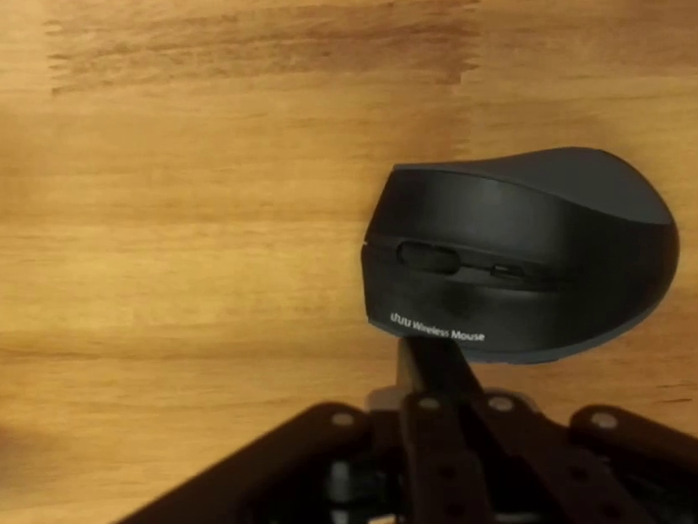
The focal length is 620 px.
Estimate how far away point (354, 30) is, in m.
0.195
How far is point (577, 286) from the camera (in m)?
0.181
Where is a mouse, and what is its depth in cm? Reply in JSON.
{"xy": [520, 254], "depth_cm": 17.9}
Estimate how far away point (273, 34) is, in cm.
19.5
